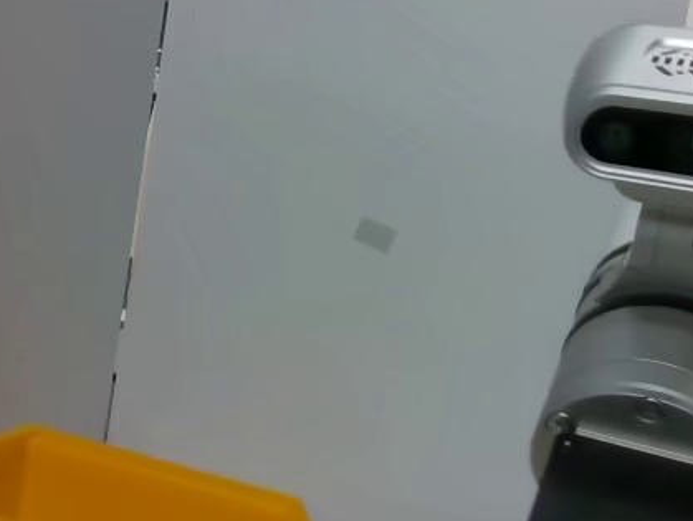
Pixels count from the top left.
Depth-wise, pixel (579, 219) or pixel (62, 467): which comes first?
pixel (62, 467)
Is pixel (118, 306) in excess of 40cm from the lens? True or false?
true
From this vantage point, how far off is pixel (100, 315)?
79.1cm
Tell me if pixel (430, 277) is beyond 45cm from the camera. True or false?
true
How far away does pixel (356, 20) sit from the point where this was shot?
78.8cm
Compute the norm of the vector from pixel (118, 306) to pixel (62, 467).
24.0cm
